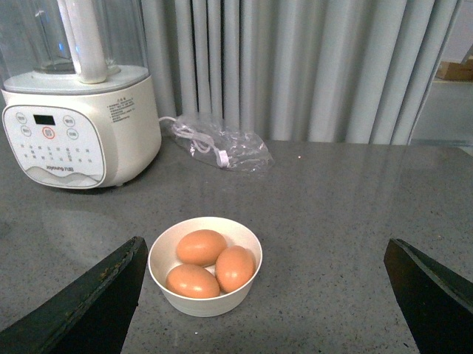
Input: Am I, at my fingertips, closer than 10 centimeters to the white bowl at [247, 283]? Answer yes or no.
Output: no
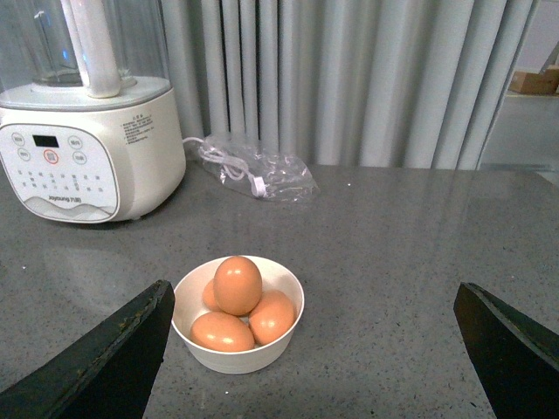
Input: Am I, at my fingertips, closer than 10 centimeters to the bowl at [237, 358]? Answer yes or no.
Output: no
